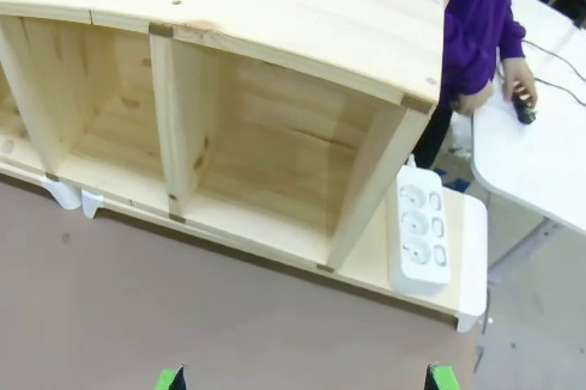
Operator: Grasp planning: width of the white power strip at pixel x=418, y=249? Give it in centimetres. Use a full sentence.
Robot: The white power strip at pixel x=418, y=249 has a width of 7.6 centimetres.
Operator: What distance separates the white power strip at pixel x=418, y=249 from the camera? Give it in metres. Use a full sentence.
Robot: From where the picture was taken, the white power strip at pixel x=418, y=249 is about 0.518 metres away.
